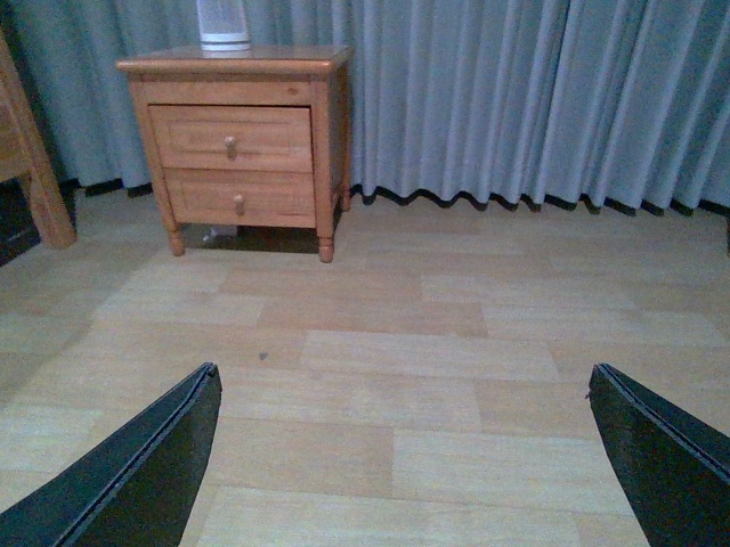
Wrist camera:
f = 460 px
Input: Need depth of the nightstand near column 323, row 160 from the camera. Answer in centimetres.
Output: Its depth is about 100.0 centimetres.
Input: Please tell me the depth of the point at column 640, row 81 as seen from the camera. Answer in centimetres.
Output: Roughly 118.4 centimetres.
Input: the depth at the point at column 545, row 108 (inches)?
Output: Its depth is about 49.7 inches.
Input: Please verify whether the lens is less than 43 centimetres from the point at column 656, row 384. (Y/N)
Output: N
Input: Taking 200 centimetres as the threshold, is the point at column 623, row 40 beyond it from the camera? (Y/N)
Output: N
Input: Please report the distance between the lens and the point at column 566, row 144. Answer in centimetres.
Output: 131.4 centimetres from the camera.
